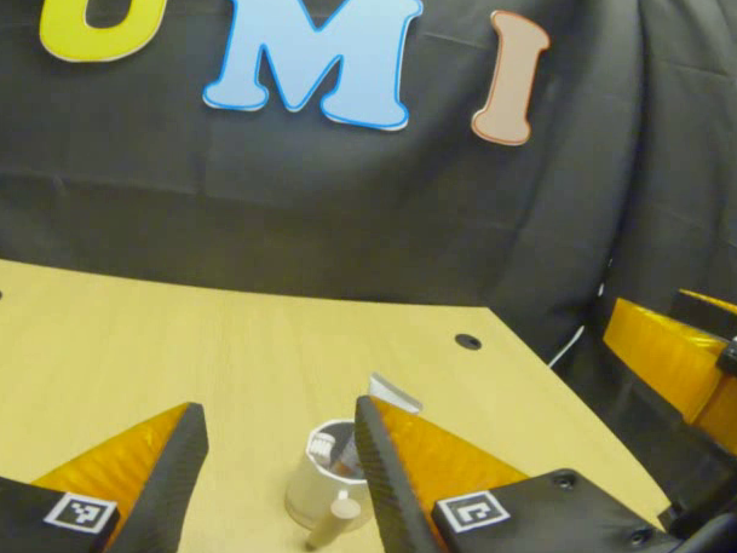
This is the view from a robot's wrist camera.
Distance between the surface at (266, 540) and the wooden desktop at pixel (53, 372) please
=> roughly 0.379 m
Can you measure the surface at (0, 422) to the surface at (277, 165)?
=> 0.621 m
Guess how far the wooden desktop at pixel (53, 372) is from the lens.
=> I'd estimate 0.388 m.
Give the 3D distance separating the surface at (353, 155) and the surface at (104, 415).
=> approx 0.597 m
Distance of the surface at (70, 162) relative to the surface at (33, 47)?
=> They're about 0.284 m apart.
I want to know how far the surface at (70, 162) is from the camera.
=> About 0.520 m.
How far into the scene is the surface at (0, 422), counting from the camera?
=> Around 0.270 m.
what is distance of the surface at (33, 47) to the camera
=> 0.377 m, roughly.
